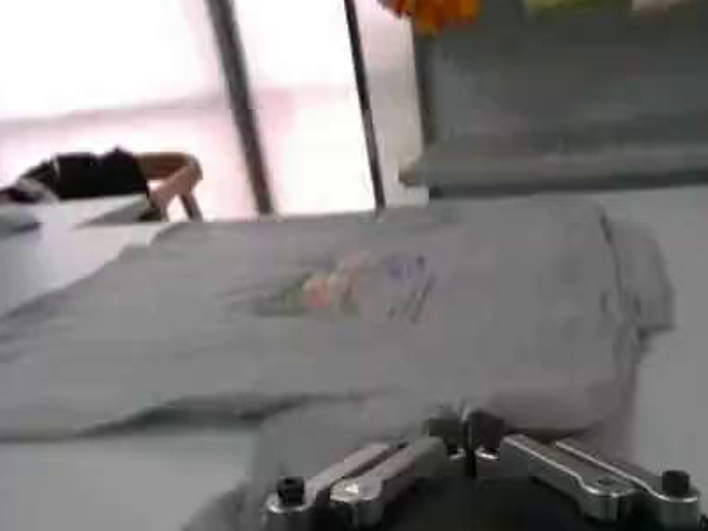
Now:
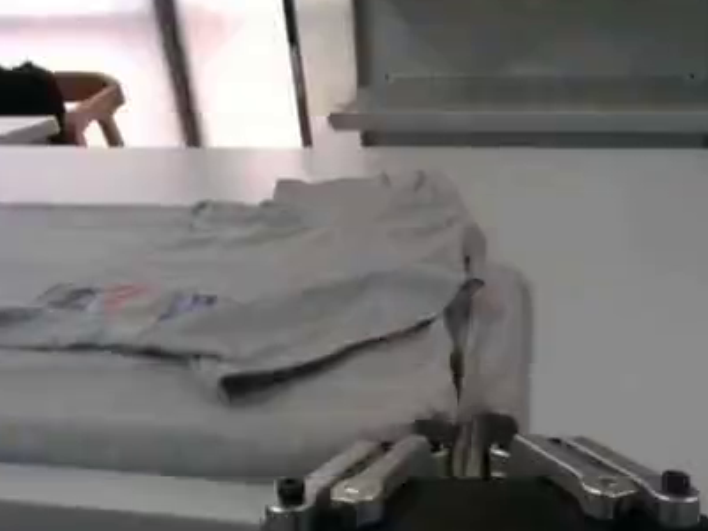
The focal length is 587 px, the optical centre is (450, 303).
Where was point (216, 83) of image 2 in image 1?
[286, 153]
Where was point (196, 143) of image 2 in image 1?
[269, 210]
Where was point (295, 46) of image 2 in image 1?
[367, 113]
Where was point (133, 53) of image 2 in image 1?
[209, 132]
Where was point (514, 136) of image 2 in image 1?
[587, 181]
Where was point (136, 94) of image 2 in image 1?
[213, 169]
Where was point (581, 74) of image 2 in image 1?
[651, 114]
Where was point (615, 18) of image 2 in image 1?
[682, 55]
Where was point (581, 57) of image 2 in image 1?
[650, 97]
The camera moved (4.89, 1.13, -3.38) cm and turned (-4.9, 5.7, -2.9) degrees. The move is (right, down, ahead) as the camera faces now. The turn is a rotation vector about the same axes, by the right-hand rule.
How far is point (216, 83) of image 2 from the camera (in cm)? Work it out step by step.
In image 1: (286, 153)
Lens distortion: small
Without the rotation = (286, 153) rotated by (4.9, -5.7, 2.9) degrees = (225, 82)
Parallax in x = 225 - 216 = 9 px, too small to triangulate
Depth by eye ≈ 190.0 cm
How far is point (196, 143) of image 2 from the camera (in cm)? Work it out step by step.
In image 1: (269, 210)
Lens distortion: small
Without the rotation = (269, 210) rotated by (4.9, -5.7, 2.9) degrees = (205, 142)
Parallax in x = 205 - 196 = 9 px, too small to triangulate
Depth by eye ≈ 200.2 cm
